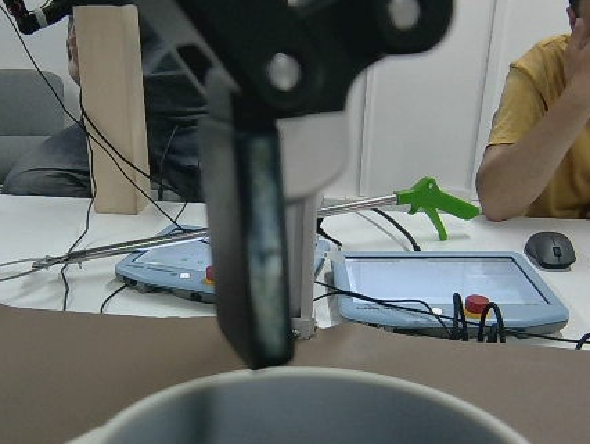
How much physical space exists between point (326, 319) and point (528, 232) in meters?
0.529

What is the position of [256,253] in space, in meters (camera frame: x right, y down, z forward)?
(-0.007, 0.005, 0.109)

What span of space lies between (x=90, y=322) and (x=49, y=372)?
9.4 cm

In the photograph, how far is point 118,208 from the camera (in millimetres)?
1269

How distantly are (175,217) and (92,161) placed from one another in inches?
7.71

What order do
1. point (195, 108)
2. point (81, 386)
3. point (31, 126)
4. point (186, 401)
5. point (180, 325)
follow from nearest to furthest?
point (186, 401) → point (81, 386) → point (180, 325) → point (195, 108) → point (31, 126)

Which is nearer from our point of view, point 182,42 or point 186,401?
point 182,42

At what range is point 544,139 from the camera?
1.170m

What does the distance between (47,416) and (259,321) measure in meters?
0.465

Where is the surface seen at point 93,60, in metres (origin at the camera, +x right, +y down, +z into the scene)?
(-0.376, -0.301, 1.189)

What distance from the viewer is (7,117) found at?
2.370m

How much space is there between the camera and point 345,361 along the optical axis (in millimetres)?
602

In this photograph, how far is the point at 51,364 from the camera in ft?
1.905

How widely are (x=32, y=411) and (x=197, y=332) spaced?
7.17 inches

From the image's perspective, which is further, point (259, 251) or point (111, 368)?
point (111, 368)

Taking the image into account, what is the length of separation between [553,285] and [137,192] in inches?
30.44

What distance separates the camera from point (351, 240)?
116.4cm

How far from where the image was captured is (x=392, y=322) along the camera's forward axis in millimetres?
834

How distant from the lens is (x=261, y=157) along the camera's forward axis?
0.104 meters

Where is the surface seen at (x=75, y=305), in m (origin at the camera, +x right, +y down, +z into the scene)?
(-0.320, 0.122, 0.909)

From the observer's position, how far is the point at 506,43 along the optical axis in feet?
7.779

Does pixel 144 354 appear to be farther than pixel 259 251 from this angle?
Yes

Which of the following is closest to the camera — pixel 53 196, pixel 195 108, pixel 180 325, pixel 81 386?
pixel 81 386
